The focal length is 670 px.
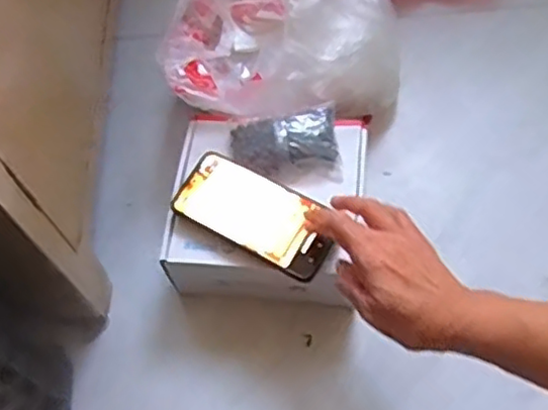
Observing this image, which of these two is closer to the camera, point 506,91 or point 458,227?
point 458,227

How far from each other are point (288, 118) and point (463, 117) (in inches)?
10.28

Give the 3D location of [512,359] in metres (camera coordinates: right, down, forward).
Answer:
(0.166, 0.107, 0.470)

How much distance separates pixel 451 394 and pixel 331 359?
12.3cm

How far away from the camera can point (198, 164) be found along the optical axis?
2.356 ft

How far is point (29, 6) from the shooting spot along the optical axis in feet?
2.968

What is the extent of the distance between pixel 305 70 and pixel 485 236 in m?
0.276

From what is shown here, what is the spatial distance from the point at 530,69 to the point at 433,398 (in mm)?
460

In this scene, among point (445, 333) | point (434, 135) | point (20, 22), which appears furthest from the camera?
point (20, 22)

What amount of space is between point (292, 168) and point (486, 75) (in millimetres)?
339

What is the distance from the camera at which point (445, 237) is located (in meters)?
0.756

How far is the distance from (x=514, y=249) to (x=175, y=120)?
44.3 centimetres

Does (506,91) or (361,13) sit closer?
(361,13)

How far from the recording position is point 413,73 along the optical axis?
856 mm

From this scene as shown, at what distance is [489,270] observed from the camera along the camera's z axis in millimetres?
728

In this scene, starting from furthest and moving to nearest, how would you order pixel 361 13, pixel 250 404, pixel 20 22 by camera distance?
pixel 20 22 > pixel 361 13 > pixel 250 404

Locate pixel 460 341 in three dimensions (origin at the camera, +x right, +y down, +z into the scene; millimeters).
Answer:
(139, 101, 500)

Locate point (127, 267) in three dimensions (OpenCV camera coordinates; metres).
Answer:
(-0.172, 0.073, 0.791)

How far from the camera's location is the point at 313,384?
2.230ft

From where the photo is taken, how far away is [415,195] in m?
0.791

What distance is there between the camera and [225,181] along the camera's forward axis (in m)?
0.685

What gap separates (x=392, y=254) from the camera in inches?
21.29

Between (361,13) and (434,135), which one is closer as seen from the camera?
(361,13)
